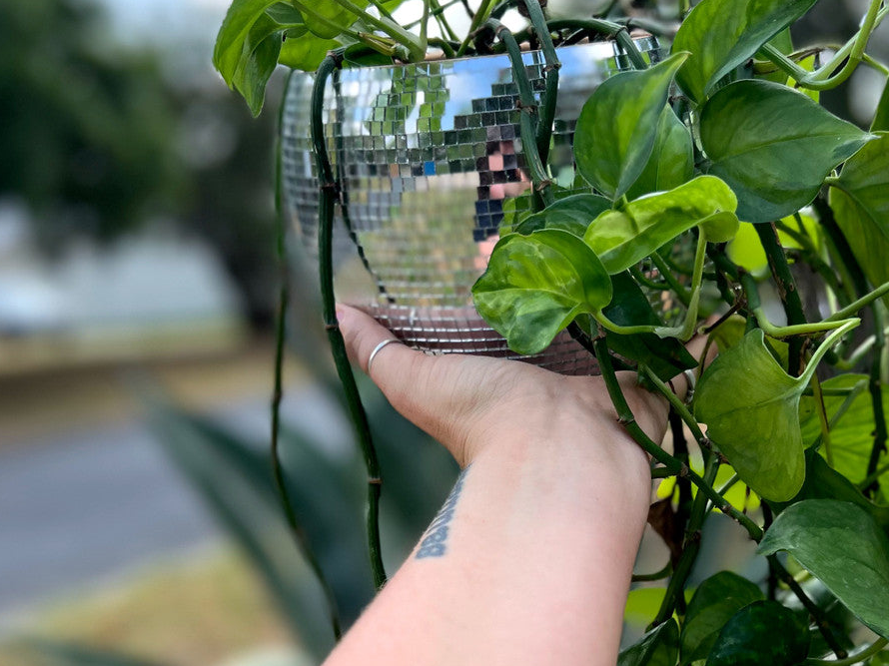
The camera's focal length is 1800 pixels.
the disco ball planter at pixel (x=431, y=185) real width (cm): 19.9
direct distance the plant stem at pixel (x=277, y=381)–the disco ball planter at pixel (x=431, y=185) (cm): 15.0
depth reading for the disco ball planter at pixel (x=431, y=185) (cm): 89.6
range to the plant stem at pixel (x=277, y=381) (cm): 96.5
